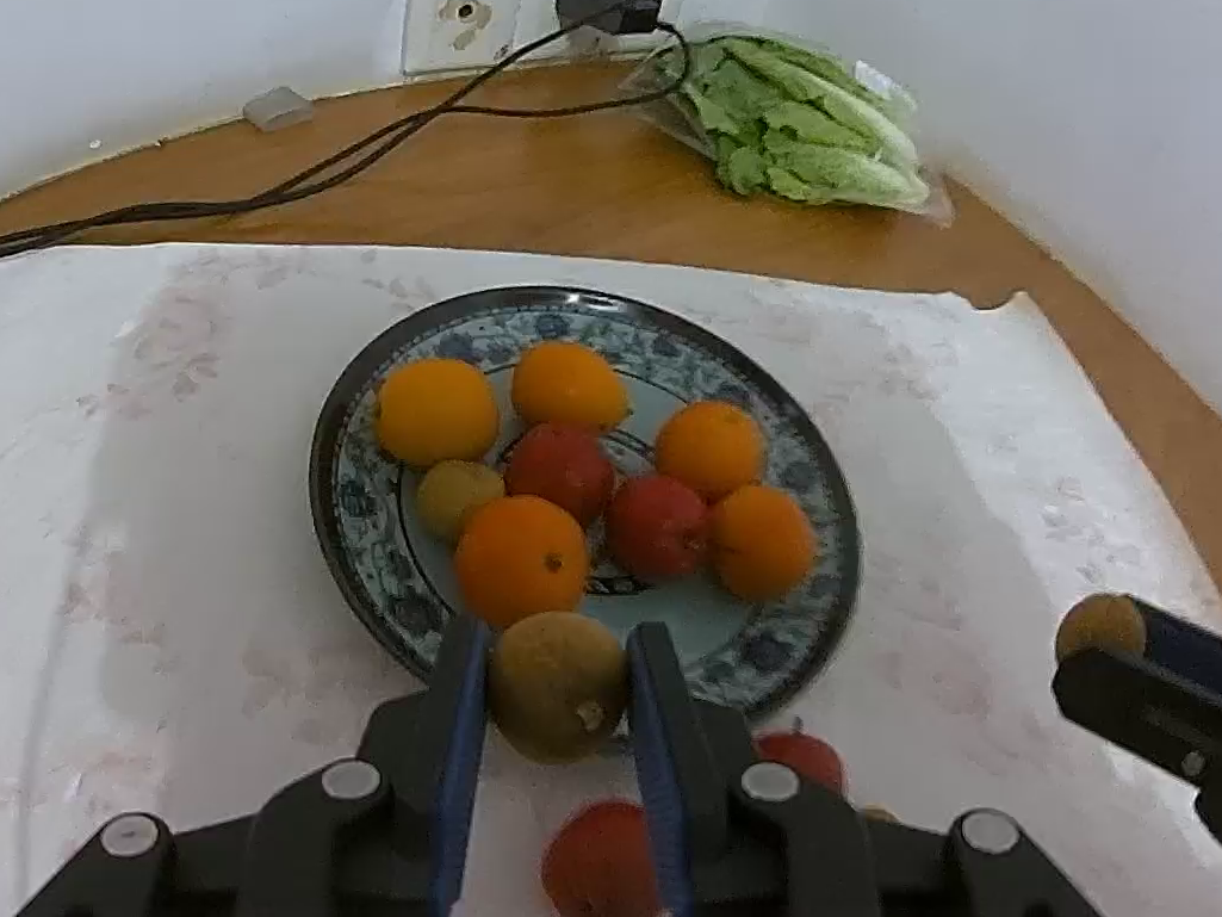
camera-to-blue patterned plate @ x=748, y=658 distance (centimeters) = 20
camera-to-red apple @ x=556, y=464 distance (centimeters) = 20
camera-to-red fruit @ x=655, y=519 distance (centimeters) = 20
